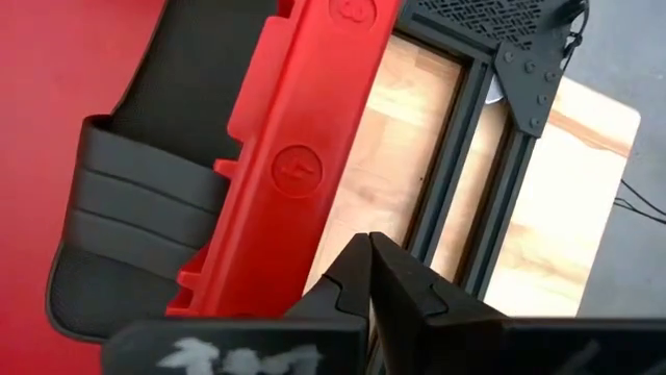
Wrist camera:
I need the actual distance from point (102, 81) to point (609, 100), not the on-screen one.
Answer:
Close to 17.0 inches.
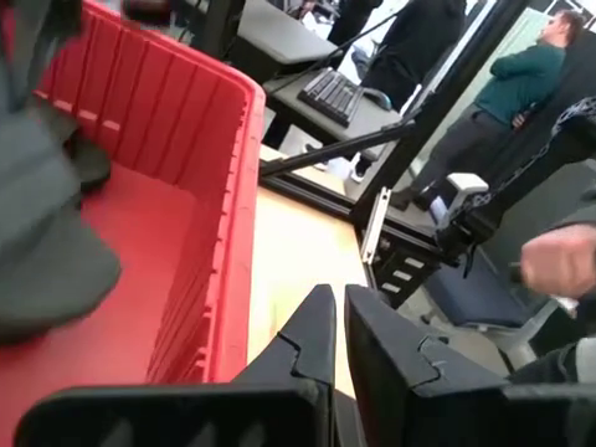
I need the actual distance from point (474, 44) to point (287, 211), not the on-screen one.
Answer:
Close to 16.6 inches.
